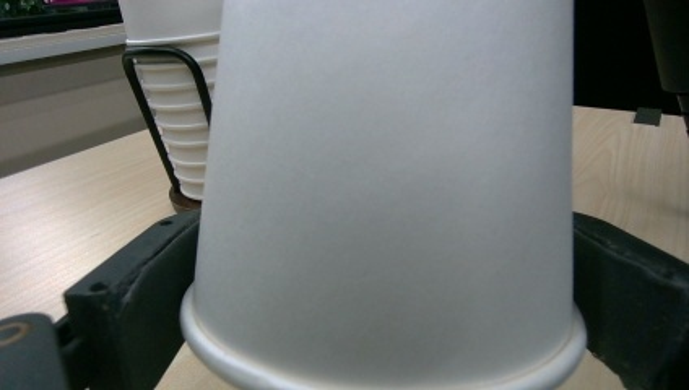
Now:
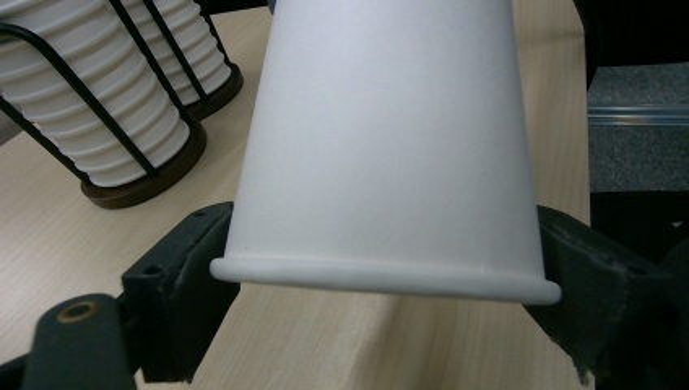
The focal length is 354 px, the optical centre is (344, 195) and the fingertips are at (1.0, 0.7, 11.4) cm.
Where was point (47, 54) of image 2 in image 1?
[197, 78]
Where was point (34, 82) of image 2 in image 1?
[176, 97]
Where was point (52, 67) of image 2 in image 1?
[196, 89]
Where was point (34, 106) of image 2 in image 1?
[166, 115]
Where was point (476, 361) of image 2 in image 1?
out of view
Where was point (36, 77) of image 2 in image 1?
[179, 93]
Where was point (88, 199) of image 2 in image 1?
[171, 203]
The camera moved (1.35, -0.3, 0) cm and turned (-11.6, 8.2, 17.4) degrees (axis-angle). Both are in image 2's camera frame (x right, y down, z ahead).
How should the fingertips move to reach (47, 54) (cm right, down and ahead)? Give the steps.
In image 1: (197, 78)
Lens distortion: small
Without the rotation = (197, 78) rotated by (11.6, -8.2, -17.4) degrees = (72, 47)
Shift in x = 72 − 47 = 25 px
Pixels from centre = 72 − 344 = -272 px
Depth = (focal length × move right − pixels from centre × move ahead) / shift = (354 × 1.35 − (-272) × 0) / 25 = (477.9 − 0) / 25 = 477.9 / 25 = 19.1 cm
Right of the camera ≈ -16.2 cm
Down from the camera ≈ -7.7 cm
From the fingertips = (right, down, depth) − fingertips = (-16.2, -7.7, 19.1) − (1.0, 0.7, 11.4) = (-17.2, -8.4, 7.7) cm
Between the fingers? no
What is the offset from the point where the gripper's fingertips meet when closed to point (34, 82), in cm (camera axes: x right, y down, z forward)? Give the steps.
In image 1: (176, 97)
Lens distortion: small
Without the rotation = (176, 97) rotated by (11.6, -8.2, -17.4) degrees = (57, 76)
Shift in x = 57 − 34 = 23 px
Pixels from centre = 57 − 344 = -287 px
Depth = (focal length × move right − pixels from centre × move ahead) / shift = (354 × 1.35 − (-287) × 0) / 23 = (477.9 − 0) / 23 = 477.9 / 23 = 20.8 cm
Right of the camera ≈ -18.4 cm
Down from the camera ≈ -6.8 cm
From the fingertips = (right, down, depth) − fingertips = (-18.4, -6.8, 20.8) − (1.0, 0.7, 11.4) = (-19.4, -7.5, 9.4) cm
Between the fingers? no
